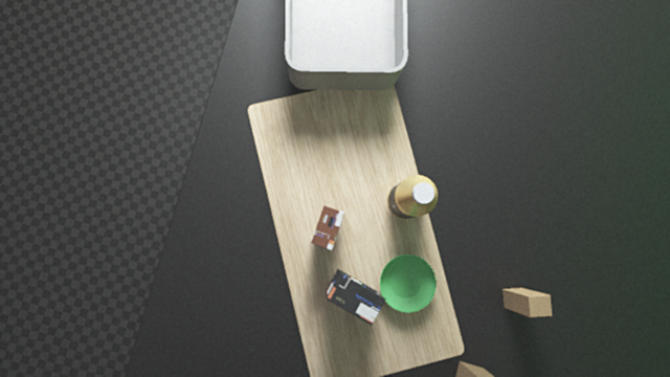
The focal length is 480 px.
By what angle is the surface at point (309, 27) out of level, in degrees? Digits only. 0
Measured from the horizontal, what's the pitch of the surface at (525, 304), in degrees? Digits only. 88
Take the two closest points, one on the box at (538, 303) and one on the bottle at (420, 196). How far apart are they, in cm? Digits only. 20
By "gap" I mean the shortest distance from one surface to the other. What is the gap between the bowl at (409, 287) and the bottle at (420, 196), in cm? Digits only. 6
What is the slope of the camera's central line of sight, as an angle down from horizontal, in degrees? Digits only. 84
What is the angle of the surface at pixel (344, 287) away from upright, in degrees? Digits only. 90
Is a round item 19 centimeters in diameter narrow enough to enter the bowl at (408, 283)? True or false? false
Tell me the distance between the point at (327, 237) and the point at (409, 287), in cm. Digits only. 19
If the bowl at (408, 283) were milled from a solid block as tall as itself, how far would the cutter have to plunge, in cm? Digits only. 2
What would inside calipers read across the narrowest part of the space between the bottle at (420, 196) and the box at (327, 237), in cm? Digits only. 8
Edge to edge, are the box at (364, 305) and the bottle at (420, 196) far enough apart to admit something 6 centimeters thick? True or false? true
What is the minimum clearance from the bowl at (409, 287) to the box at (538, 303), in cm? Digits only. 12
